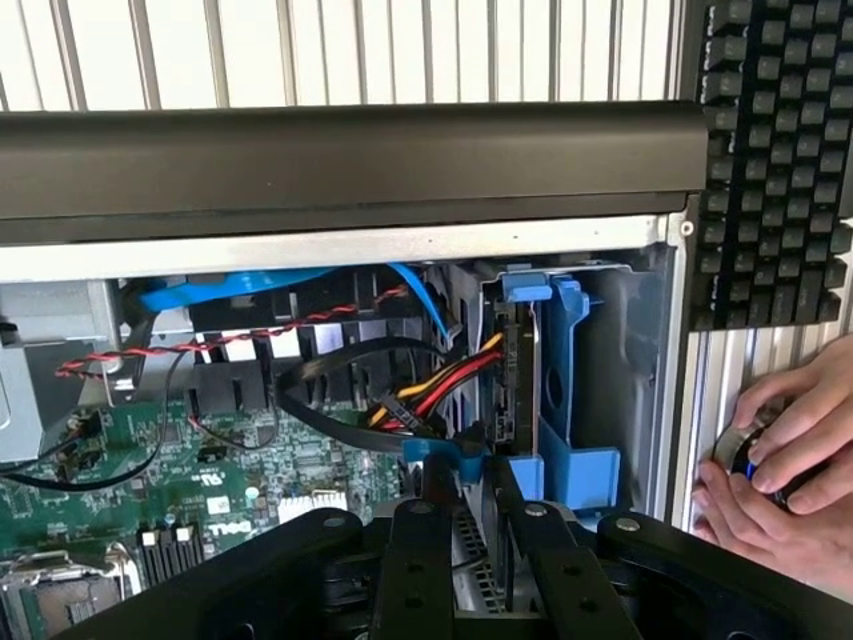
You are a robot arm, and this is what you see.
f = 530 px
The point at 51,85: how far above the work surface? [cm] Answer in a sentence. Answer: Measured up from the work surface, the point at 51,85 is at 0.0 cm.
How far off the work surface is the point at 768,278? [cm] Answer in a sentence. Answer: Measured up from the work surface, the point at 768,278 is at 3.9 cm.
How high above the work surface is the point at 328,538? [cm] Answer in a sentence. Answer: The point at 328,538 is 26.0 cm above the work surface.
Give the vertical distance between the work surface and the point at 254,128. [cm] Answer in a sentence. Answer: Measured up from the work surface, the point at 254,128 is at 17.5 cm.
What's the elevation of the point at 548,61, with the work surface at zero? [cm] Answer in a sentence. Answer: Measured up from the work surface, the point at 548,61 is at 0.0 cm.
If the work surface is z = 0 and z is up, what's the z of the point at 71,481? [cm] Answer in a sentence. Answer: The point at 71,481 is 2.6 cm above the work surface.
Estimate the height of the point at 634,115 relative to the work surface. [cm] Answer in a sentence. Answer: Measured up from the work surface, the point at 634,115 is at 17.2 cm.
